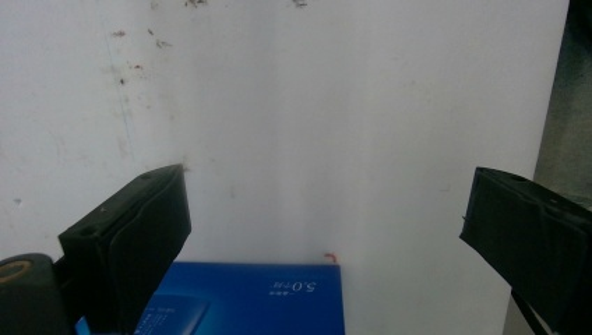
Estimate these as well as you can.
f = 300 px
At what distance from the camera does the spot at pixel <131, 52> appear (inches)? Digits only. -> 8.3
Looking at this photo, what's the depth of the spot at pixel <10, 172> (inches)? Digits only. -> 9.8
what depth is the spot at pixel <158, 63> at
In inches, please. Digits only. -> 8.3
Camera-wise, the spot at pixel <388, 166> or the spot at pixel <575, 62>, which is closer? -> spot at pixel <388, 166>
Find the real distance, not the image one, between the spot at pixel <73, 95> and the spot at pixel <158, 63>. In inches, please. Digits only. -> 2.9
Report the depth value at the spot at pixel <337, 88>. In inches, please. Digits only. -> 8.2
